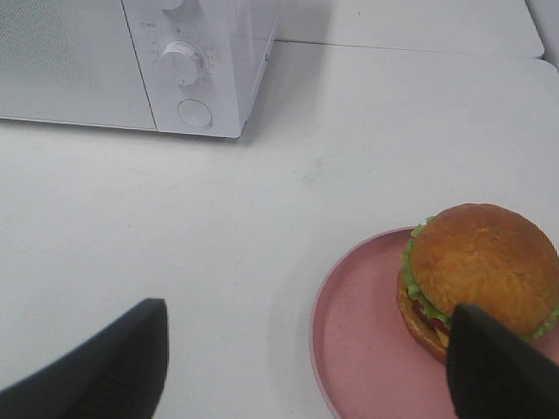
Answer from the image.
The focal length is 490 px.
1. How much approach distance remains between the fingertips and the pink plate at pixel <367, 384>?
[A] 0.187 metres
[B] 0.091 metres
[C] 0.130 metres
A
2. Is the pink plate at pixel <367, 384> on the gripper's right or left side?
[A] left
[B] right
B
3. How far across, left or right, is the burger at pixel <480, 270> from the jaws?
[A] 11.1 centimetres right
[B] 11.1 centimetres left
A
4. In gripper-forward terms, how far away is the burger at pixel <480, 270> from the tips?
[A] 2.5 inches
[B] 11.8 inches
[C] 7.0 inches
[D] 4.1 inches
C
